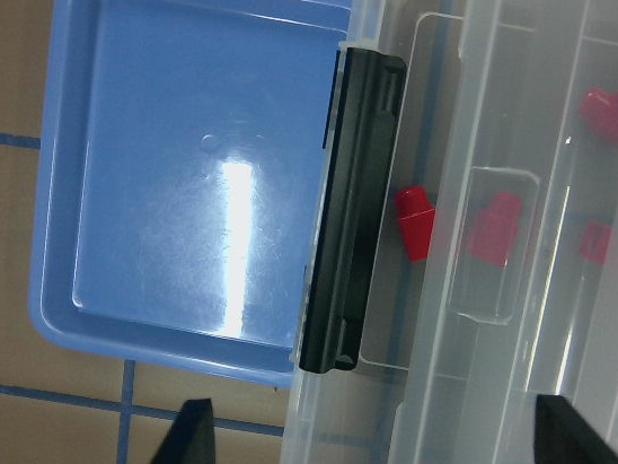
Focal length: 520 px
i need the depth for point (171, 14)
Estimated at 43.8 centimetres.

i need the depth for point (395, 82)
Estimated at 27.0 centimetres.

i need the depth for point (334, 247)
Estimated at 28.2 centimetres.

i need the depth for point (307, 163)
Estimated at 45.0 centimetres.

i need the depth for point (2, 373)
Estimated at 50.9 centimetres.

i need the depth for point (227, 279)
Estimated at 47.3 centimetres.

